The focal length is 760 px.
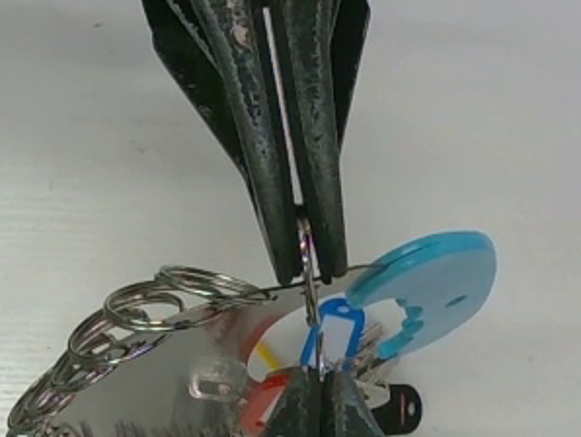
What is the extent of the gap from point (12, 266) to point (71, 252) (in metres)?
0.02

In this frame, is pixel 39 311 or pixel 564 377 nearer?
pixel 39 311

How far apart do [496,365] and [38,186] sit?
0.23 metres

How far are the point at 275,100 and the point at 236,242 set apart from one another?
22.3cm

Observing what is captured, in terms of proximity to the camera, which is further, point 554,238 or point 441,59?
point 441,59

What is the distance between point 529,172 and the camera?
0.41 meters

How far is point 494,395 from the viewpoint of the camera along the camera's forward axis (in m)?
0.34

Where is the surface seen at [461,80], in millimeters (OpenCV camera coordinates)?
(95, -76, 428)

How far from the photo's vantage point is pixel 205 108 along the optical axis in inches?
6.71

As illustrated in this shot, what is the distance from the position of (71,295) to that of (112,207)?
4.6 centimetres

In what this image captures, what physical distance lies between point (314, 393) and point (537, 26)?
15.37 inches

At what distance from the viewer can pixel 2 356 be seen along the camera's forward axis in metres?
0.31

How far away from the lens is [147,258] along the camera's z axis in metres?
0.34

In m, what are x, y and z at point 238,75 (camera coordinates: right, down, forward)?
(-0.009, -0.024, 0.132)

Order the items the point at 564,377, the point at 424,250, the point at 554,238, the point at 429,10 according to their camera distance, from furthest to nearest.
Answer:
the point at 429,10
the point at 554,238
the point at 564,377
the point at 424,250

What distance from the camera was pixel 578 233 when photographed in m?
0.40

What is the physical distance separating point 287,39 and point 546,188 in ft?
1.01

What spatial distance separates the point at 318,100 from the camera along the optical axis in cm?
13.3

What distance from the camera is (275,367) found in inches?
6.57

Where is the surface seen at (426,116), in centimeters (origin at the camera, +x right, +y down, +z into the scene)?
(7.3, -5.4, 41.1)

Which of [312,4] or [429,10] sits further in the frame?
[429,10]

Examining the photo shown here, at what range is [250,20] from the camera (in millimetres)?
132

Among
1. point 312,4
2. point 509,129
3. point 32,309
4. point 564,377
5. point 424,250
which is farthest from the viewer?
point 509,129
